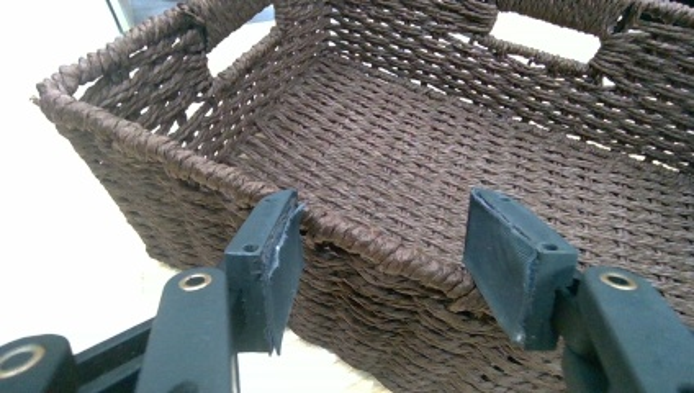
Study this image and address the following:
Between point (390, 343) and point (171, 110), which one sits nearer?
point (390, 343)

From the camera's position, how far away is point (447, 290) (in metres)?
0.096

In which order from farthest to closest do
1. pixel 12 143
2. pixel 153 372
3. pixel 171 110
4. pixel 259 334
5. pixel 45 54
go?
pixel 45 54, pixel 12 143, pixel 171 110, pixel 259 334, pixel 153 372

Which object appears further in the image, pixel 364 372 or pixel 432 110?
pixel 432 110

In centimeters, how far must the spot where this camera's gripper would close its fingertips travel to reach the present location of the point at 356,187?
15.3

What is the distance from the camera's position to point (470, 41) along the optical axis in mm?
309

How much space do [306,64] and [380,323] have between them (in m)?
0.269

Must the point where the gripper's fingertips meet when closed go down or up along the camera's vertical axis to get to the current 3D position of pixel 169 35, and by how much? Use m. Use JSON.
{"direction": "up", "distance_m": 0.102}

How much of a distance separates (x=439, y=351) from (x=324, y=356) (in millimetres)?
81

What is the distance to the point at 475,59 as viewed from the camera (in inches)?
12.34

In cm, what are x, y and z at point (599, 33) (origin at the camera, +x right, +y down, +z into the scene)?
(19.1, -12.3, 26.6)

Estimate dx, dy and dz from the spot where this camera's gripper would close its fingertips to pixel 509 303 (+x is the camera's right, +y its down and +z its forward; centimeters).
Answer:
(2.6, 1.6, -3.6)

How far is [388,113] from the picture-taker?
31.6 cm

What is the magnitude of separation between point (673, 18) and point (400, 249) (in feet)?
0.963

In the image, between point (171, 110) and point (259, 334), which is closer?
point (259, 334)

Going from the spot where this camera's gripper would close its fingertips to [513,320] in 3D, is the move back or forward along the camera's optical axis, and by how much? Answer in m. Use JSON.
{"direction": "back", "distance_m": 0.037}

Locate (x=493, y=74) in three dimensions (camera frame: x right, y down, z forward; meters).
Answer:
(0.129, -0.108, 0.313)

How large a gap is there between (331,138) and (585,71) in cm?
21.2

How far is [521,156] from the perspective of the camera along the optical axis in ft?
0.962

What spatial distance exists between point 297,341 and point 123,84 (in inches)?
6.65

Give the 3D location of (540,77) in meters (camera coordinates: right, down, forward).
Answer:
(0.164, -0.101, 0.300)

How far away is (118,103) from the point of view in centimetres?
18.7

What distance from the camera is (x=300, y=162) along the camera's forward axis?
27.6cm

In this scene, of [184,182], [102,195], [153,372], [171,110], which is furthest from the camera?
[102,195]

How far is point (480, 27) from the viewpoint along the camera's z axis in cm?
30.1

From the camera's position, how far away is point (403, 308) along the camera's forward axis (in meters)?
0.126

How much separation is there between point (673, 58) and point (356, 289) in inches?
11.64
